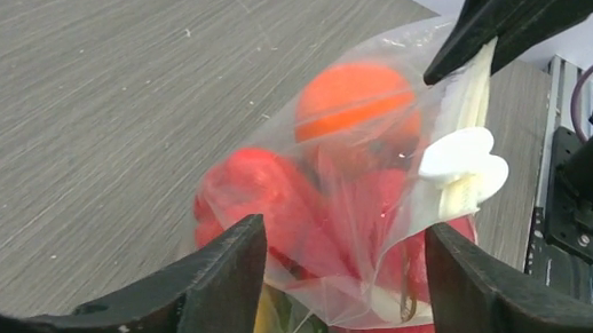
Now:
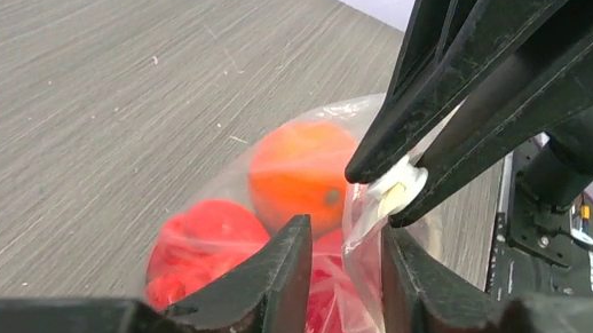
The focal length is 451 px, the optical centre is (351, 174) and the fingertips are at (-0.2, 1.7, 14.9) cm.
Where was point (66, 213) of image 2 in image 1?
[96, 186]
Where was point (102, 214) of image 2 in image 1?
[132, 189]
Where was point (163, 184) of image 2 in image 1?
[193, 161]
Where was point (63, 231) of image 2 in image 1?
[92, 205]
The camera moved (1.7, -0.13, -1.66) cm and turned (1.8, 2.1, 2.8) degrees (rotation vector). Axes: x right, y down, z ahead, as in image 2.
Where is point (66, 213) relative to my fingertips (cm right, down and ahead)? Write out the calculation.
Match in image 1: (96, 186)
Lens distortion: small
Corrected for the turn = (96, 186) rotated by (-1.8, -2.1, -2.8) degrees = (75, 214)
Shift in x = 75 − 66 = 9 px, too small to triangulate
Estimated depth ≈ 32.4 cm
Right of the camera ≈ -20.7 cm
Down from the camera ≈ 2.8 cm
Offset = (right, down, depth) − fingertips = (-20.7, 2.8, 32.4) − (-0.2, 1.7, 14.9) = (-20.5, 1.1, 17.5) cm
Between the fingers? no
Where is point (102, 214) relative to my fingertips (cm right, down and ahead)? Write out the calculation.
Match in image 1: (132, 189)
Lens distortion: small, but the shift is too small to rely on once the turn is undone
Estimated depth ≈ 33.2 cm
Right of the camera ≈ -18.5 cm
Down from the camera ≈ 3.0 cm
Offset = (right, down, depth) − fingertips = (-18.5, 3.0, 33.2) − (-0.2, 1.7, 14.9) = (-18.3, 1.3, 18.3) cm
Between the fingers? no
